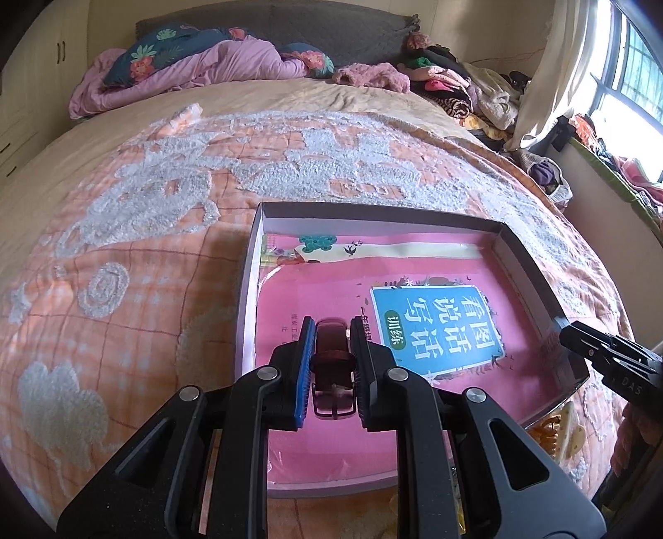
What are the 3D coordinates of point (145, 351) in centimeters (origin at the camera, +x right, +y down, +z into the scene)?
(-14.1, 6.6, 14.8)

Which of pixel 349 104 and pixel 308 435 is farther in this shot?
pixel 349 104

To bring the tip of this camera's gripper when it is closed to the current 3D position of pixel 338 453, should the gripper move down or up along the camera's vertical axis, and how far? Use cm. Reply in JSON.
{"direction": "down", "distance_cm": 8.2}

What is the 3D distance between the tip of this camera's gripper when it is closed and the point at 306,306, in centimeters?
7.0

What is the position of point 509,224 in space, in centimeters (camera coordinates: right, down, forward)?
(29.3, -6.5, 34.3)

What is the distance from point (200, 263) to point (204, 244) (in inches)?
0.96

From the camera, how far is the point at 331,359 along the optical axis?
3.60 inches

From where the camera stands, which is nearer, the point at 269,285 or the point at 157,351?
the point at 157,351

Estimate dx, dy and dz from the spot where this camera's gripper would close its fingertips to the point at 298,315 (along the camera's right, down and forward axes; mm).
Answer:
(-24, 4, 62)

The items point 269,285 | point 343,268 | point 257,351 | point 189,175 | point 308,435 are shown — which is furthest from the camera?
point 189,175

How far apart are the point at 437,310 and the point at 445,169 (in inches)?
13.93

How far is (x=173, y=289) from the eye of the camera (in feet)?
0.617

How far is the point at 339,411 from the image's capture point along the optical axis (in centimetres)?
8.7

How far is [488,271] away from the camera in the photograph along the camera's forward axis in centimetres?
25.9

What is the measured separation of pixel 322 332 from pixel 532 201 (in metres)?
0.585

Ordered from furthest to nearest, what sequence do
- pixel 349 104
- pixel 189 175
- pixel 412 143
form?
pixel 349 104
pixel 412 143
pixel 189 175

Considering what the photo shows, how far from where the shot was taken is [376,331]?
0.615 feet

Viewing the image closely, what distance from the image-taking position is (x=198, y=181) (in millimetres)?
296

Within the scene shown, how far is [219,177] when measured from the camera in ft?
1.008

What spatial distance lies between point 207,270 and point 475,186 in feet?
1.517

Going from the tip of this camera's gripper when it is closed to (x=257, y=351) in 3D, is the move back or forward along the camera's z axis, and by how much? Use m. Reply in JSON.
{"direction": "forward", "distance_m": 0.037}

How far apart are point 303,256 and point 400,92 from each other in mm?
1277

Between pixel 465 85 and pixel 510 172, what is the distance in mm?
1110

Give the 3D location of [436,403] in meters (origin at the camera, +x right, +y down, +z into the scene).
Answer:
(0.028, 0.038, 0.057)

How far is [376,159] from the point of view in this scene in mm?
417

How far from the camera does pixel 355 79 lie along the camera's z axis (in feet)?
3.298

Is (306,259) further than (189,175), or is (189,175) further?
(189,175)
